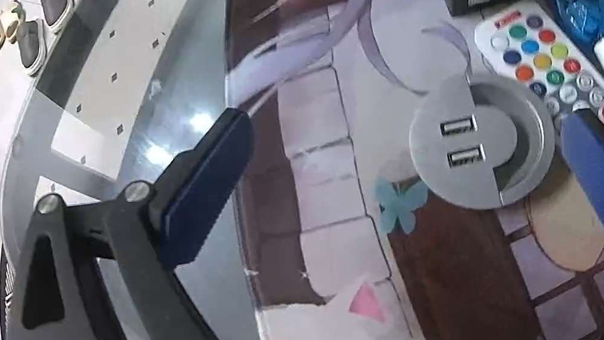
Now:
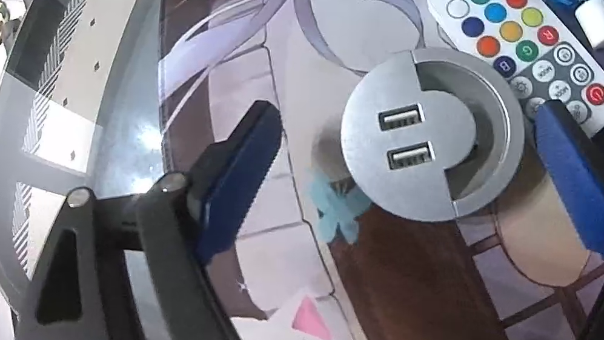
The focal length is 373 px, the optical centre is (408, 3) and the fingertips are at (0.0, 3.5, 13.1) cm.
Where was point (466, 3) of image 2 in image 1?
[507, 38]
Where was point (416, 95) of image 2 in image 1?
[470, 109]
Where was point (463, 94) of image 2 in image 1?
[507, 110]
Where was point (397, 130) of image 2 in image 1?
[455, 136]
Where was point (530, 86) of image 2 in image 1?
[558, 106]
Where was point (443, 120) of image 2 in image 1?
[491, 129]
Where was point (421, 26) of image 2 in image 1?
[469, 56]
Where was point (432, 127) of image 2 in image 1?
[483, 134]
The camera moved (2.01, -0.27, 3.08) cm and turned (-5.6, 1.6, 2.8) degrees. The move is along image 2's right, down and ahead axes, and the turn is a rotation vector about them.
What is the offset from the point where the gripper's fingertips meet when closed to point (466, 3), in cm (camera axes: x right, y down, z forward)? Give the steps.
Same point in image 1: (507, 38)
Lens distortion: too large to triangulate
Depth by eye ≈ 15.0 cm
Right of the camera = (x - centre x) * depth / focal length = (466 - 408) * 15.0 / 373 = 2.3 cm
Down from the camera = (y - centre y) * depth / focal length = (3 - 3) * 15.0 / 373 = 0.0 cm
Offset = (right, down, depth) - fingertips = (2.3, 0.0, 15.0) - (0.0, 3.5, 13.1) = (2.3, -3.5, 1.9) cm
Between the fingers? no
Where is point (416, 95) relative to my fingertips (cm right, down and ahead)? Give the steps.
Same point in image 1: (470, 109)
Lens distortion: small
With the camera's turn undone = (470, 109) rotated by (5.6, -1.6, -2.8) degrees = (462, 67)
Disparity in x = 462 - 416 = 46 px
Pixels from centre = 462 - 408 = 54 px
Depth = (focal length * move right - pixels from centre * move ahead) / disparity = (373 * 2.01 - 54 * 3.08) / 46 = (749.73 - 166.32) / 46 = 583.41 / 46 = 12.7 cm
Right of the camera = (x - centre x) * depth / focal length = (416 - 408) * 12.7 / 373 = 0.3 cm
Down from the camera = (y - centre y) * depth / focal length = (95 - 3) * 12.7 / 373 = 3.1 cm
Offset = (right, down, depth) - fingertips = (0.3, 3.1, 12.7) - (0.0, 3.5, 13.1) = (0.3, -0.4, -0.4) cm
Between the fingers? yes
